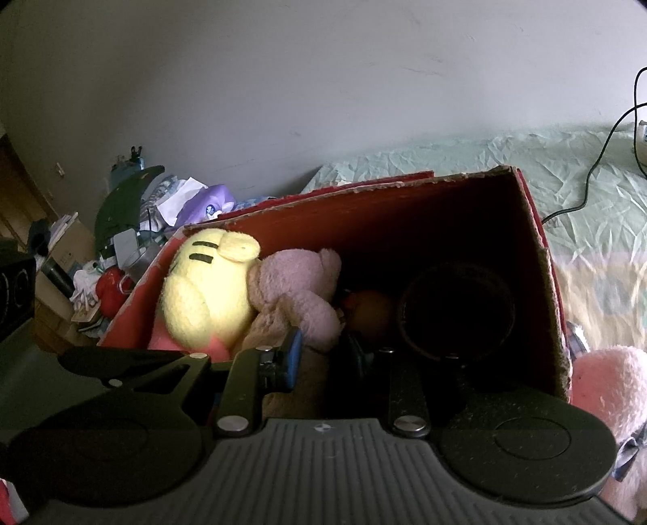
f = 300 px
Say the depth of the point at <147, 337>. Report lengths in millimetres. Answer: It's 220 mm away.
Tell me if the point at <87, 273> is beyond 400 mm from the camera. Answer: Yes
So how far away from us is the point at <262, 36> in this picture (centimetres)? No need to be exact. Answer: Somewhere near 41 cm.
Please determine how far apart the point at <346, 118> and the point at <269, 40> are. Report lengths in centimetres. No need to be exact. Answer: About 20 cm.
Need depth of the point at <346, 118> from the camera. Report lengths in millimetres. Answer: 491 mm or so.
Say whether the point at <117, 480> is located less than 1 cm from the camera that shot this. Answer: No
